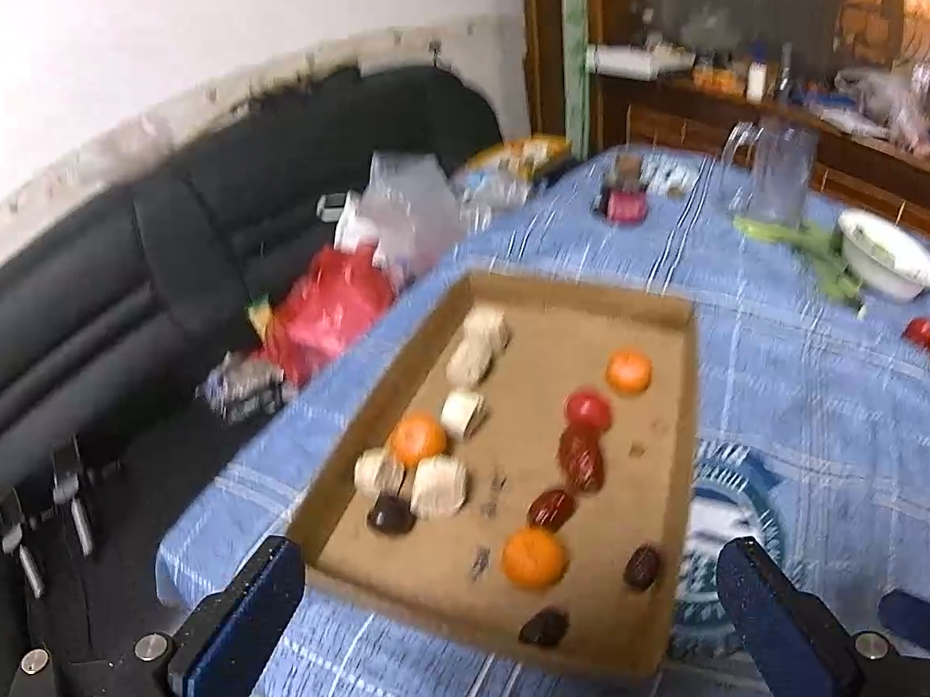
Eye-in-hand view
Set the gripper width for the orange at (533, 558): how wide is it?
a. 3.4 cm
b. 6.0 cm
a
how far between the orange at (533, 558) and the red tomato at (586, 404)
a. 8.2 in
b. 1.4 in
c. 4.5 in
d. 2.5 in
c
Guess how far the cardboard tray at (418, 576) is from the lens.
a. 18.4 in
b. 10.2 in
b
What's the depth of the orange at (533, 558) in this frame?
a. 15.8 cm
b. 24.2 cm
b
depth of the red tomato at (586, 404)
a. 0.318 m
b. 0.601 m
a
